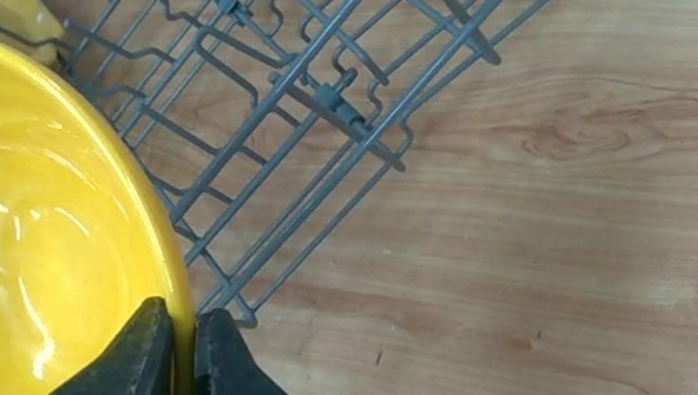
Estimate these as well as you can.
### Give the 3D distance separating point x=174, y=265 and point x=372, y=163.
Roughly 29.2 centimetres

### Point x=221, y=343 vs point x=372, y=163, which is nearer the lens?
Point x=221, y=343

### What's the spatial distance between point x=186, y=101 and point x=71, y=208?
Roughly 31.5 centimetres

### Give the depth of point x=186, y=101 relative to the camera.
Roughly 47.7 centimetres

